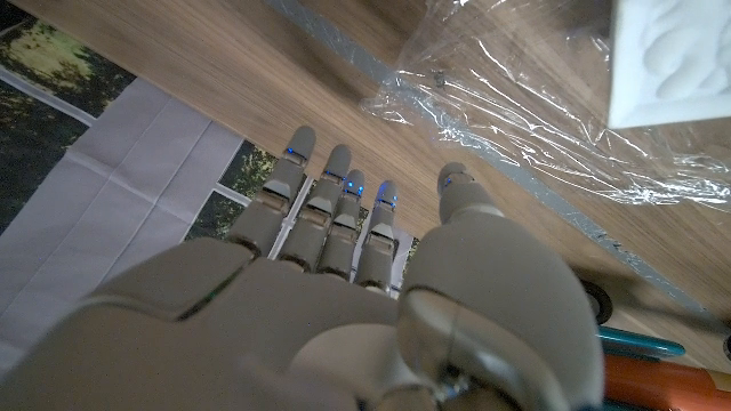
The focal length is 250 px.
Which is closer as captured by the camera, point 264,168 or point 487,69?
point 487,69

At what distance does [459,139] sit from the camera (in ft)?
0.732

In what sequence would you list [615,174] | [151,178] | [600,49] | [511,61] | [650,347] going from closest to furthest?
[600,49] < [511,61] < [615,174] < [650,347] < [151,178]

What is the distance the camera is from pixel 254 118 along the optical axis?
32.7 centimetres

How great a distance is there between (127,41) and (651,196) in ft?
1.731

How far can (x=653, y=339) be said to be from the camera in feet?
0.909

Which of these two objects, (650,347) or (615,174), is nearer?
(615,174)

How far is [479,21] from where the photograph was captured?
139mm

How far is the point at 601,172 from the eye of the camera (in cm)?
19.6

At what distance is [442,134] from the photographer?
0.735ft

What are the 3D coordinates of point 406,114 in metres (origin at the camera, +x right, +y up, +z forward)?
(0.031, 0.080, 0.220)

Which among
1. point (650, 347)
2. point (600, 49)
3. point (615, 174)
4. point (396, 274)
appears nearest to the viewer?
point (600, 49)

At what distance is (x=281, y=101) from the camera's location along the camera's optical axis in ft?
0.897

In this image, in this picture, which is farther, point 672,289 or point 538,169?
point 672,289

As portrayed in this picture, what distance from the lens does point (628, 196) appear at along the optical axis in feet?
0.674

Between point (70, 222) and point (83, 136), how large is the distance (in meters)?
0.100

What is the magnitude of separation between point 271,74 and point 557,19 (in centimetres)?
22.3

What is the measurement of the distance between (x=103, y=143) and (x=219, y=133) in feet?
0.436

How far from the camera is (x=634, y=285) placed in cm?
33.0

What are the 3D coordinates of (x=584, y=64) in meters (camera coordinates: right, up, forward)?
(0.116, 0.075, 0.138)

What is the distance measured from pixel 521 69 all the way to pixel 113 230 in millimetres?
459

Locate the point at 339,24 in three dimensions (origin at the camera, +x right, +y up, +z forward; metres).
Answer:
(-0.020, 0.119, 0.172)

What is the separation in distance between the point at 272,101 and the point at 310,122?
0.148 feet
